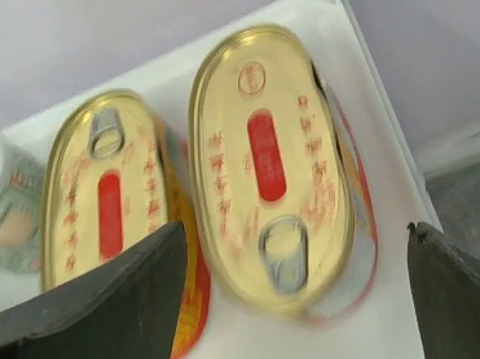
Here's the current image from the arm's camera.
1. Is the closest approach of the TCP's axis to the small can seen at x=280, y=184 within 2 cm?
No.
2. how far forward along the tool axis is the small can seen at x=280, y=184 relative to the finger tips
5.7 cm.
